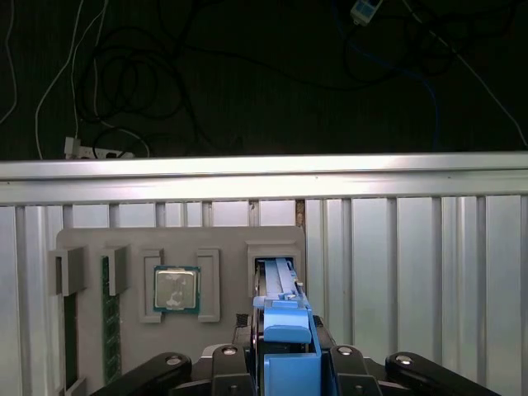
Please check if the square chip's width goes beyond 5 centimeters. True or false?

False

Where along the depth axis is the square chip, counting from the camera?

25.9 centimeters

